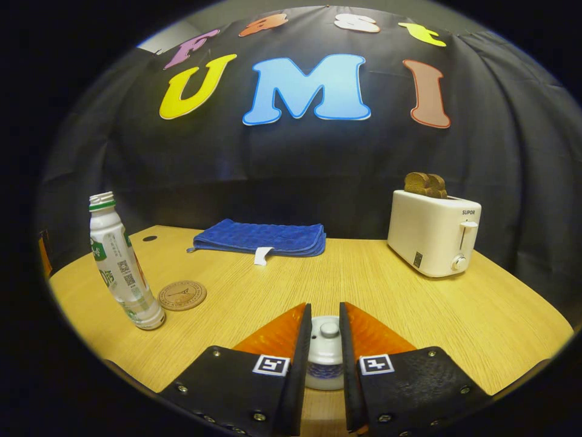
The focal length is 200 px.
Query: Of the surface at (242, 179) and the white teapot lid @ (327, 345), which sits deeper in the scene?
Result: surface at (242, 179)
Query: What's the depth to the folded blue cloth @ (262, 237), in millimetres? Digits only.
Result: 480
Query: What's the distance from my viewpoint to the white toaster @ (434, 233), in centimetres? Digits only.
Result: 25.2
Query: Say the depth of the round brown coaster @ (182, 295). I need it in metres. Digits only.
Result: 0.242
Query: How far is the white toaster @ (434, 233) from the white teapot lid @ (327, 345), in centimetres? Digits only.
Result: 27.3
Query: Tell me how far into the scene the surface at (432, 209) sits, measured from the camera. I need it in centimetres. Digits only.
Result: 25.4
